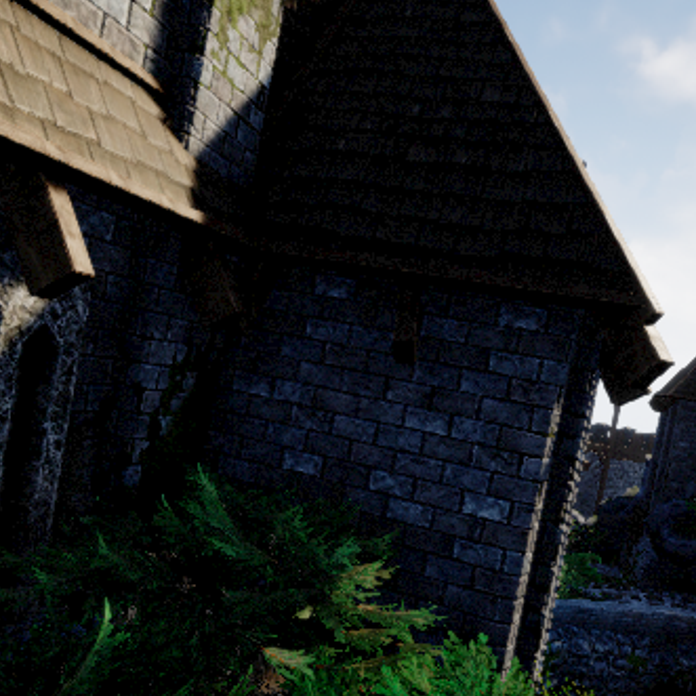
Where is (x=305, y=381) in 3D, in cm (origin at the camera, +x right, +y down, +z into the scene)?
(-32, 31, 572)

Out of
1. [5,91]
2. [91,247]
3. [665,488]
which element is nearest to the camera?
[5,91]

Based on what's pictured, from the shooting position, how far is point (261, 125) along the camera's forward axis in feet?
19.1

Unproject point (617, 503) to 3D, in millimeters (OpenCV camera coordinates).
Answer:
(12646, 7326, 29890)

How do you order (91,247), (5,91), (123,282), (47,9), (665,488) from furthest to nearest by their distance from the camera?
1. (665,488)
2. (123,282)
3. (91,247)
4. (47,9)
5. (5,91)

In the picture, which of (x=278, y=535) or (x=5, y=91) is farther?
(x=278, y=535)

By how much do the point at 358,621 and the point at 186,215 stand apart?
9.06ft

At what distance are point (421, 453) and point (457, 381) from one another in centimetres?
64

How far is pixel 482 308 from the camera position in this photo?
522 centimetres

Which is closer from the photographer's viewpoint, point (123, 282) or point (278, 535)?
point (278, 535)

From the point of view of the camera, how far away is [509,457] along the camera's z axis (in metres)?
5.05

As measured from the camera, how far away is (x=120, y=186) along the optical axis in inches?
154

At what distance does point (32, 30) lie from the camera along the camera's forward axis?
3.85 metres

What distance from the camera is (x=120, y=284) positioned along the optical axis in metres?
4.90

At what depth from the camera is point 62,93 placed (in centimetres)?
390

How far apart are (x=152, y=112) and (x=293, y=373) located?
87.4 inches

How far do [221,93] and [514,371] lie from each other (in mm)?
3028

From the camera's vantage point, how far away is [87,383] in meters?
4.75

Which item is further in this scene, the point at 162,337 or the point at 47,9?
the point at 162,337

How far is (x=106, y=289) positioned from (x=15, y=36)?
5.21 ft

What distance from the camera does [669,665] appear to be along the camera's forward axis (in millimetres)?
14550

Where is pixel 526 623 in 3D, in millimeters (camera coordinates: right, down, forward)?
(1534, 2348, 5443)

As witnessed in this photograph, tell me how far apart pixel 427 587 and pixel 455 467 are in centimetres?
98
